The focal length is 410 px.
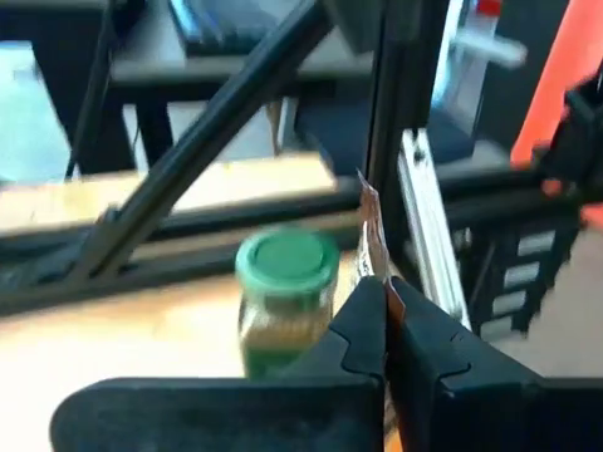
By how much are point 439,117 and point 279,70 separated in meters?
1.203

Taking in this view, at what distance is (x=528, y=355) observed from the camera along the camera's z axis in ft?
3.732

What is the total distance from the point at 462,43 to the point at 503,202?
1038 mm

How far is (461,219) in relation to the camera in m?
0.364

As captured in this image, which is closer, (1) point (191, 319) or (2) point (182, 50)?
(1) point (191, 319)

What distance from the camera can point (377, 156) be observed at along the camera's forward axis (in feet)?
0.987

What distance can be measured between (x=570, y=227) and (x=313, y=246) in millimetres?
343

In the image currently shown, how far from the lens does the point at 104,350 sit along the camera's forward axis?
0.266 meters

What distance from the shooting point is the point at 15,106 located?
261.8cm

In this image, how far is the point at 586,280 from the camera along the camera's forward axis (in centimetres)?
139.3

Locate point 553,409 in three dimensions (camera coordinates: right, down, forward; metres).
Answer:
(0.021, 0.016, 0.032)

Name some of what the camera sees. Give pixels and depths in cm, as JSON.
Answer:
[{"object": "thin brown-orange sachet", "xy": [372, 251], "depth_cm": 11.3}, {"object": "green-lidded jar", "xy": [285, 299], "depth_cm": 16.8}]

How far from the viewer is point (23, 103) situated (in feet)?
8.719

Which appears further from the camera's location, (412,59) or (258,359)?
(412,59)

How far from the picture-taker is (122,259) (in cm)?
28.9

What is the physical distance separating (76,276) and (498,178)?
387mm

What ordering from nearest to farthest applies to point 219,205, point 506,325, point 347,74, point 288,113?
point 219,205, point 506,325, point 347,74, point 288,113

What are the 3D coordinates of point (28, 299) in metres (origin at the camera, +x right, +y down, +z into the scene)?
(-0.178, 0.048, 0.284)
